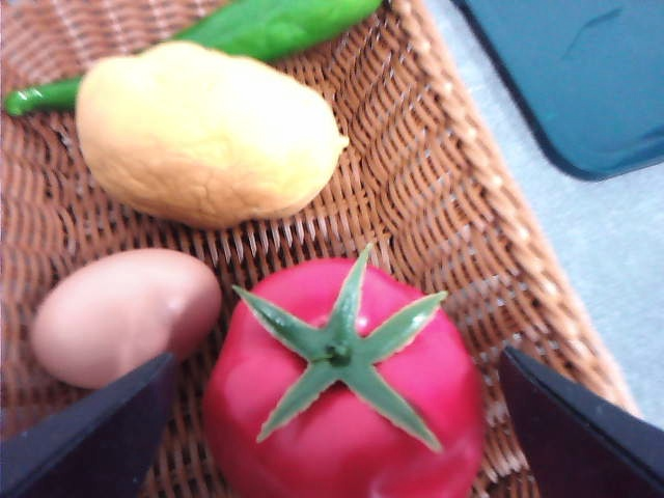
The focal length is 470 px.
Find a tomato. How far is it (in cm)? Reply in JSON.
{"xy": [337, 448], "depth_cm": 11.0}
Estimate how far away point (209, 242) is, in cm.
20.2
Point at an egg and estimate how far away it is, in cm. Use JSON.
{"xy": [137, 305], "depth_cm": 15.2}
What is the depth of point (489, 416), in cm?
17.3
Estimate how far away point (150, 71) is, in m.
0.165
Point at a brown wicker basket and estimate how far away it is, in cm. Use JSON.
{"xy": [422, 187], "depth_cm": 19.1}
